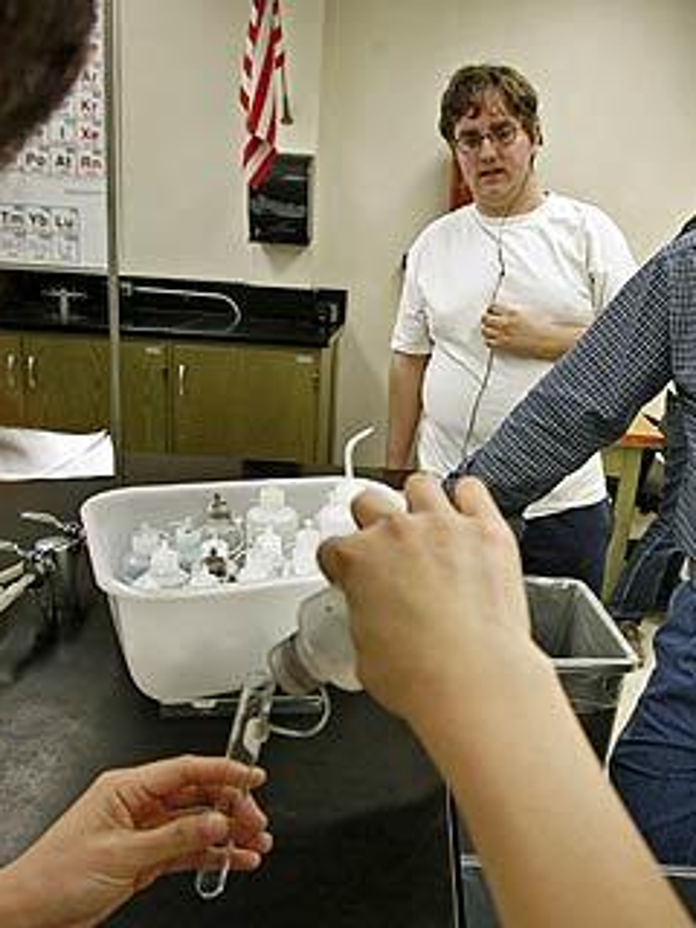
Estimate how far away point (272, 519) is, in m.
1.120
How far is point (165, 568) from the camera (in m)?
1.005
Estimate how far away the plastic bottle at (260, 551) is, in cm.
102.1
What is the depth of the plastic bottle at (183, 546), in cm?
107.2
